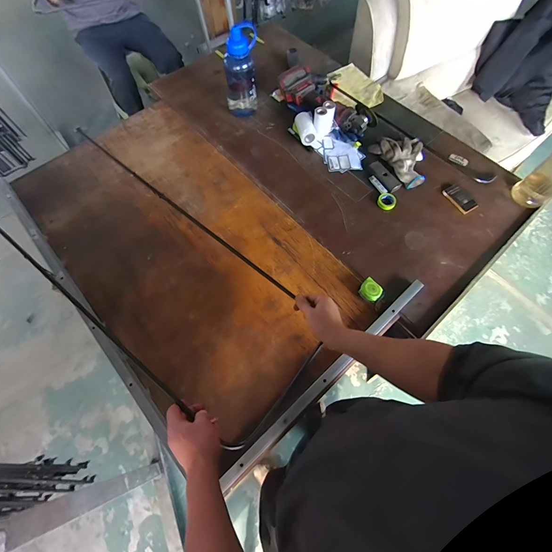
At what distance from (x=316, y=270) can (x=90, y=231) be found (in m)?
0.731

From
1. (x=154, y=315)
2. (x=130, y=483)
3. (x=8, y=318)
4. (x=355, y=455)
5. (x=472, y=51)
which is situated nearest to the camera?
(x=355, y=455)

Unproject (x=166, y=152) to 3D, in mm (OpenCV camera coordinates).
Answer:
(-401, -450, 1033)

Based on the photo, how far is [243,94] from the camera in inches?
40.46

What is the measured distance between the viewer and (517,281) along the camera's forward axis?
1535mm

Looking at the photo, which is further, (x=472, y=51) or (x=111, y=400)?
(x=472, y=51)

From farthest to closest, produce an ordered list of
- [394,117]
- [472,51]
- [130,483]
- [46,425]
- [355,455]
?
1. [472,51]
2. [46,425]
3. [394,117]
4. [130,483]
5. [355,455]

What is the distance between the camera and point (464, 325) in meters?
1.488

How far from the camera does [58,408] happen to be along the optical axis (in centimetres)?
137.8

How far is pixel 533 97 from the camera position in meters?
1.519

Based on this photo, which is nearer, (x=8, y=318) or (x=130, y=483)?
(x=130, y=483)

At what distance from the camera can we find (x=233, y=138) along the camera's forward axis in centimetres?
104.8

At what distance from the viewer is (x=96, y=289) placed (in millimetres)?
811

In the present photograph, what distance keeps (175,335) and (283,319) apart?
0.960ft

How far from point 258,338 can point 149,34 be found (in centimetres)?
200.1

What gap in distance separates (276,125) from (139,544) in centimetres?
178.0

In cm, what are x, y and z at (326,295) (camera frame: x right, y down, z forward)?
(14.4, 5.5, 79.4)

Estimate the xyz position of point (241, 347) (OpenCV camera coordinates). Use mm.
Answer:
(-93, 189, 747)

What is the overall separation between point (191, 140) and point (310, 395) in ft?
3.152

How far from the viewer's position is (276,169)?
99.9cm

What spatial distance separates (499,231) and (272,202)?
0.719 m

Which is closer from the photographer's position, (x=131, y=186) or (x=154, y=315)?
(x=154, y=315)

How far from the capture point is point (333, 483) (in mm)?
310
